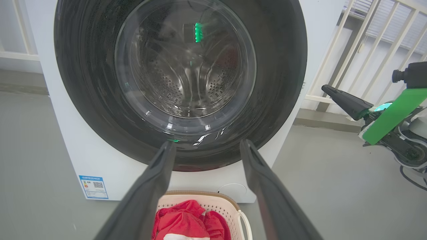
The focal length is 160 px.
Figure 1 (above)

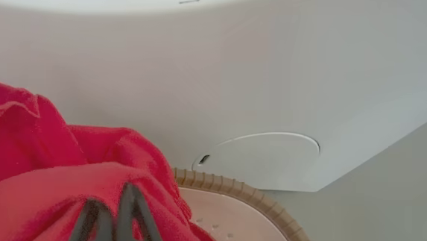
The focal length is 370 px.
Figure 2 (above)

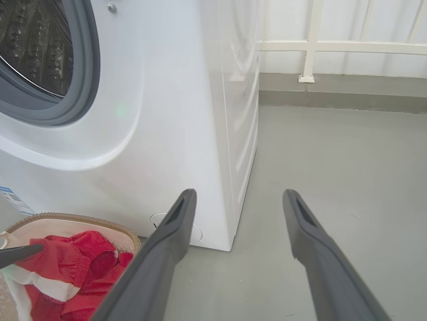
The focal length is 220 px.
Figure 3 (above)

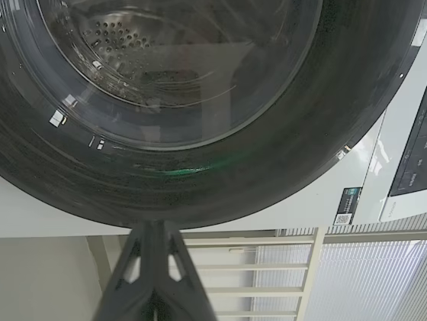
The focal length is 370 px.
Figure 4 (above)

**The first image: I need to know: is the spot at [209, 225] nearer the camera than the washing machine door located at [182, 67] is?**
Nope.

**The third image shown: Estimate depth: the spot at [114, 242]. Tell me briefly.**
The depth of the spot at [114, 242] is 0.425 metres.

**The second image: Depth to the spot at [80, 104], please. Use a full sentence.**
The image puts the spot at [80, 104] at a depth of 0.256 metres.

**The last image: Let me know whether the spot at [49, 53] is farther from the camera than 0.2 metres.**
Yep.

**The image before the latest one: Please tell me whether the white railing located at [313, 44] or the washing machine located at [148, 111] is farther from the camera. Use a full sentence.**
Between the white railing located at [313, 44] and the washing machine located at [148, 111], the object deeper in the scene is the white railing.

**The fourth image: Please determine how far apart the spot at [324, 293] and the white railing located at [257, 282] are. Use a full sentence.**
A string stretched from the spot at [324, 293] to the white railing located at [257, 282] would measure 0.406 metres.

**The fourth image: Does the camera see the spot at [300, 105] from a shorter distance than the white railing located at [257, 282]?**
Yep.

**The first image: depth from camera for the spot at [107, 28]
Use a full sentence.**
The image puts the spot at [107, 28] at a depth of 0.285 metres.

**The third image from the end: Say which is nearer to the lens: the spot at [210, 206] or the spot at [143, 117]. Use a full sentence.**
Comparing the spot at [210, 206] and the spot at [143, 117], the smaller distance from the camera belongs to the spot at [210, 206].

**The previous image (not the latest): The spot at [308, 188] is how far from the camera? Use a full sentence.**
From where the picture was taken, the spot at [308, 188] is about 0.608 metres away.

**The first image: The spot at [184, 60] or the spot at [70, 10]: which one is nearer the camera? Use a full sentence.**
Checking the spot at [184, 60] against the spot at [70, 10], the one with less depth is the spot at [70, 10].

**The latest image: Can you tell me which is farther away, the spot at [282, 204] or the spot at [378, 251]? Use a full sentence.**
Comparing the spot at [378, 251] and the spot at [282, 204], the more distant object is the spot at [378, 251].

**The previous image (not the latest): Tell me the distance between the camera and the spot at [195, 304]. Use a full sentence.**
From the lens, the spot at [195, 304] is about 0.403 metres away.

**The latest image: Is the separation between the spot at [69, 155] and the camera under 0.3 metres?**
Nope.

